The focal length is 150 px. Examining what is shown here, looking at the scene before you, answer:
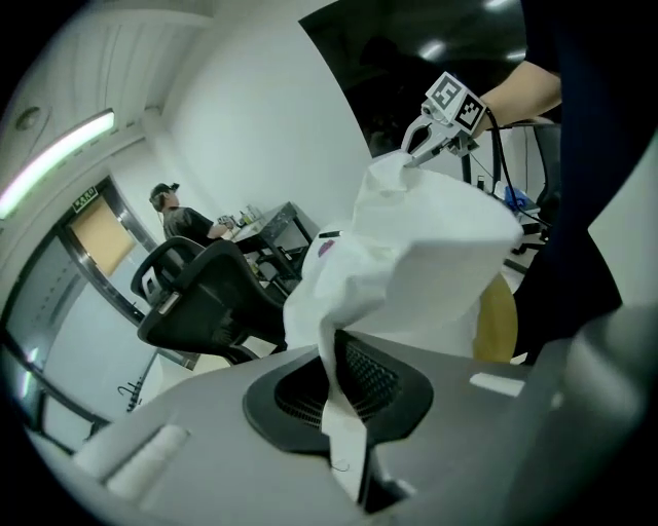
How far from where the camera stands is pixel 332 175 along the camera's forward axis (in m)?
1.12

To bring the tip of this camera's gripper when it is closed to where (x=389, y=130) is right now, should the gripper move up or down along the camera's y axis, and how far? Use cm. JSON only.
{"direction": "up", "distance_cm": 57.3}

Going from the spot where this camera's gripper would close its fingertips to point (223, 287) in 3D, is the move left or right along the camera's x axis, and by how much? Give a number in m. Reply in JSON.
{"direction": "left", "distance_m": 0.390}

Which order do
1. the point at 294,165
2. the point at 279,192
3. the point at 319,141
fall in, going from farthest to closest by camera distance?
the point at 279,192, the point at 294,165, the point at 319,141

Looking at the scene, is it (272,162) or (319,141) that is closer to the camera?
(319,141)

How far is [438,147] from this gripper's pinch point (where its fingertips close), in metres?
0.34

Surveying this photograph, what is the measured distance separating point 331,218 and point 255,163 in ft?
2.84

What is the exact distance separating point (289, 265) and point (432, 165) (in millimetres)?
1359

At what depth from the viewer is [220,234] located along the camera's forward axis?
1.12 metres

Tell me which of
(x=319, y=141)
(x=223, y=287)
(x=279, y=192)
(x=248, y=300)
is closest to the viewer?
(x=223, y=287)

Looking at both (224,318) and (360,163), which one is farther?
(360,163)

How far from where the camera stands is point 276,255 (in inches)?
48.74

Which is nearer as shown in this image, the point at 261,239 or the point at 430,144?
the point at 430,144

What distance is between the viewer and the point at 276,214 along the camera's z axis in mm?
1243

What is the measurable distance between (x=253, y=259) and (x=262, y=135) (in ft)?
4.98

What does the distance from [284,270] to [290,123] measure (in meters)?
1.25

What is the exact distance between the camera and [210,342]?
541 mm

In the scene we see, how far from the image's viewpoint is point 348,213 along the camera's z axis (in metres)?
1.33

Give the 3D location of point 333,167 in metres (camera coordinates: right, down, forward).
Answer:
(0.023, -0.692, 1.078)

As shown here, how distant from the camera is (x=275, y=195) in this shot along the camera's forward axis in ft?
4.57

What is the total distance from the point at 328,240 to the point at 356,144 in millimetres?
747

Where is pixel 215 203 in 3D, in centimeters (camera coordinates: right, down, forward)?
(-145.9, -70.3, 164.6)

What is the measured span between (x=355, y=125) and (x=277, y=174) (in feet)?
2.48

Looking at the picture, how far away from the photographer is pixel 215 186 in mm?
1477

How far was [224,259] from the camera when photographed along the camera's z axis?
446 mm

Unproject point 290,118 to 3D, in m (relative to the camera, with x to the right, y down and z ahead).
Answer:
(-0.289, -1.014, 0.872)

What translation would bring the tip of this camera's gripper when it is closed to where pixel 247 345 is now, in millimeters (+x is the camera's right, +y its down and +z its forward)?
(-375, 329, 476)
